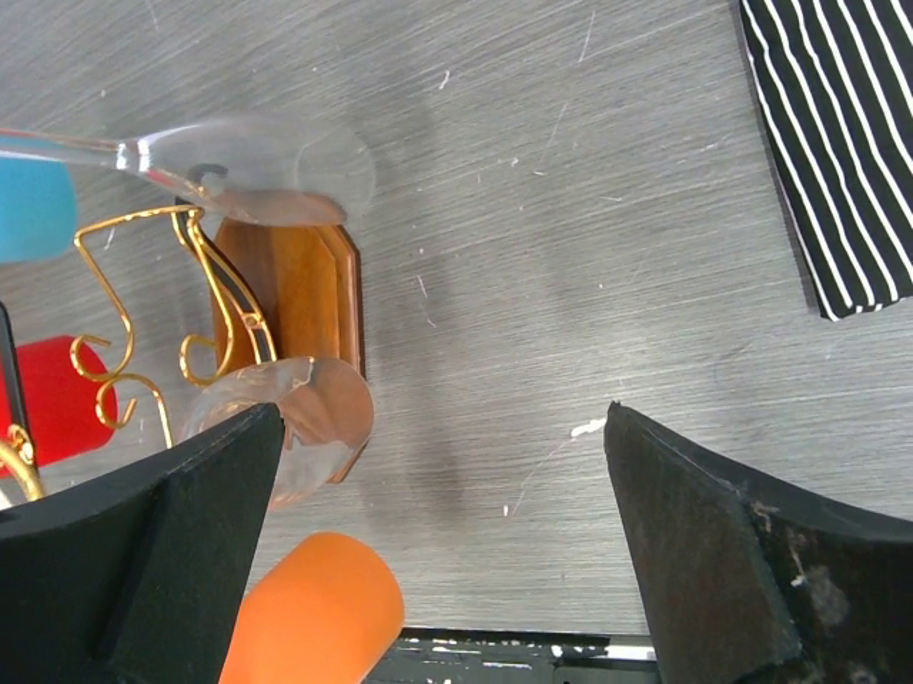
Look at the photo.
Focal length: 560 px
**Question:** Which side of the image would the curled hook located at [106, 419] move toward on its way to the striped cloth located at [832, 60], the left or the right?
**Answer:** right

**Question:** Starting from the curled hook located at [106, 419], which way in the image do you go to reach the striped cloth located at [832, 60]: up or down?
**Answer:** up

